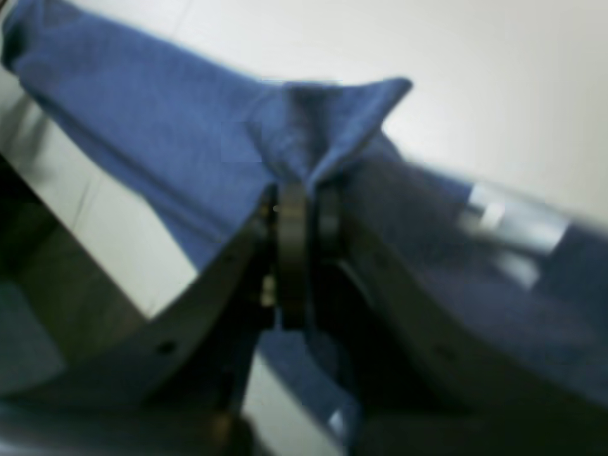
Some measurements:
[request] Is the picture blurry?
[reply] Yes, the picture is blurry.
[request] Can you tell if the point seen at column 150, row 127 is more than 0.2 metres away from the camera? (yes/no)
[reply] yes
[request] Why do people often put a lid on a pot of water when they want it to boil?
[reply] The lid keeps heat in, so the water boils sooner.
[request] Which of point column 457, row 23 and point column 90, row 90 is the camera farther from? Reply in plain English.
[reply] The more distant is point column 90, row 90.
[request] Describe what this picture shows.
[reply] A blurry close-up shows a dark gripper at a crumpled piece of blue fabric spread over a pale flat surface.
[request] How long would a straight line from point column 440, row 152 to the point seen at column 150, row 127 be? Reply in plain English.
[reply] I'd say 0.211 metres.
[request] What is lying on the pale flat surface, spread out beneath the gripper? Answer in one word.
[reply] Fabric
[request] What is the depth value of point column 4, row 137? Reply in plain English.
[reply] 0.398 metres.
